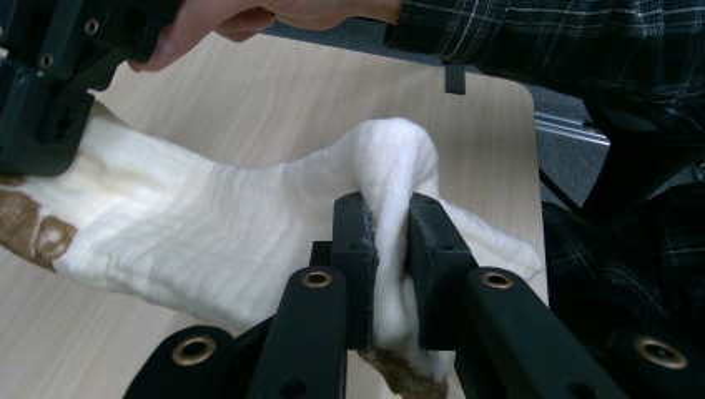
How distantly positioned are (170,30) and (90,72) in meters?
0.032

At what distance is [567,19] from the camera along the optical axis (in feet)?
0.669

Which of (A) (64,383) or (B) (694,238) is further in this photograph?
(B) (694,238)

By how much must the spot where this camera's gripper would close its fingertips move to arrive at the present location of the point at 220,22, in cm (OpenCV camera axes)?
(-6.4, -8.1, 3.4)

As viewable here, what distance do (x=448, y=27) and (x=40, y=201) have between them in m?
0.204

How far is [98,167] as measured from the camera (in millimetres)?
141

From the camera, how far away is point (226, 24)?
165 mm

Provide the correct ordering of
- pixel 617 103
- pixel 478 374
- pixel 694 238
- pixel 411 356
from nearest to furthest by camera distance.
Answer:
pixel 478 374 → pixel 411 356 → pixel 617 103 → pixel 694 238

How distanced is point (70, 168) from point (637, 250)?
43.2 centimetres

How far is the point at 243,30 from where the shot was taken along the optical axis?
0.173 meters

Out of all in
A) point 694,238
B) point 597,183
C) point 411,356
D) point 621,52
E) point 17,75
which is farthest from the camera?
point 597,183

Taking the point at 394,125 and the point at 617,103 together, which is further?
the point at 617,103

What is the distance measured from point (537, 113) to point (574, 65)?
4.056ft

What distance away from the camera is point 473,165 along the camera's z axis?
327 millimetres

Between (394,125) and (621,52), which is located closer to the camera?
(394,125)

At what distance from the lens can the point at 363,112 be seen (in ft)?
1.166

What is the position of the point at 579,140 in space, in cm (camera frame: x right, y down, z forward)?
(80.4, -21.0, 127.1)

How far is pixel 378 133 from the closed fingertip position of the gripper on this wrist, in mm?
31

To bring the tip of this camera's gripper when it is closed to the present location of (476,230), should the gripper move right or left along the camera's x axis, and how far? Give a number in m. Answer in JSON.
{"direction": "right", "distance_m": 0.028}

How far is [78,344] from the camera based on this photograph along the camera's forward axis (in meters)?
0.228

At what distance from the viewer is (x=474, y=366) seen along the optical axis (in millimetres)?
69

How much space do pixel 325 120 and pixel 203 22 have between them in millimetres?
208

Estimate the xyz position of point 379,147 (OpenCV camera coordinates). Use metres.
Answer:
(0.009, -0.017, 0.119)

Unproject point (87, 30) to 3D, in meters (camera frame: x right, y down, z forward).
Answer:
(-0.088, -0.056, 0.118)

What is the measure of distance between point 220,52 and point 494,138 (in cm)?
30.4

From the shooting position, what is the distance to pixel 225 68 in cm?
37.9

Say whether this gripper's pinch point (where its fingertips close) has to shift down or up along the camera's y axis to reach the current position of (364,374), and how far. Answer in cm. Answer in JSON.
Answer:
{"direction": "down", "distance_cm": 10.4}
